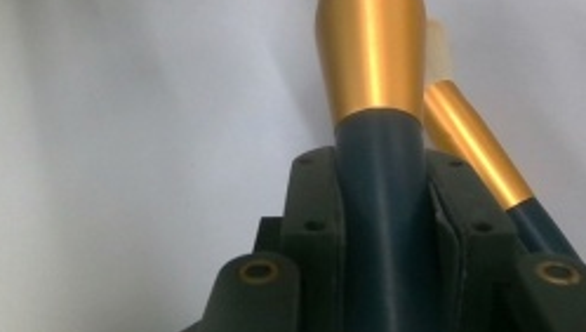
### Please tell me the depth of the big makeup brush at x=370, y=20 as seen from the camera.
The photo places the big makeup brush at x=370, y=20 at a depth of 8.9cm.

### Give me the depth of the surface at x=17, y=95.
Looking through the camera, the surface at x=17, y=95 is about 23.6cm away.

### closer one? the surface at x=502, y=36 / the surface at x=302, y=182
The surface at x=502, y=36 and the surface at x=302, y=182 differ in depth, and the closer of them is the surface at x=302, y=182.

